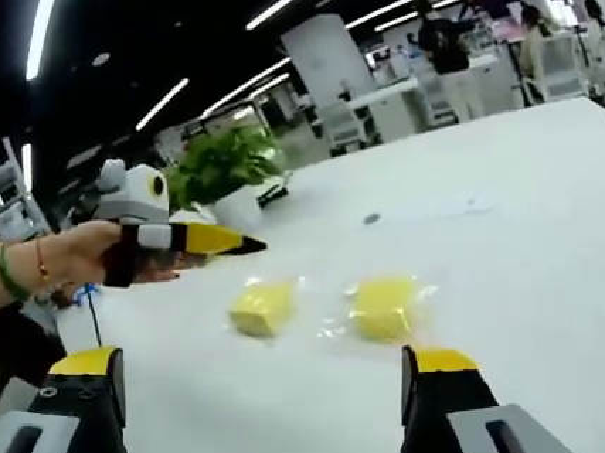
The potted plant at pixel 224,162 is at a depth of 82 centimeters.
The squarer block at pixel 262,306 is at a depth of 43 centimeters.
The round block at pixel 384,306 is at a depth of 32 centimeters.
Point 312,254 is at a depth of 60 centimeters.
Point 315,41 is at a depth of 506 centimeters.
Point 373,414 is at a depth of 24 centimeters.
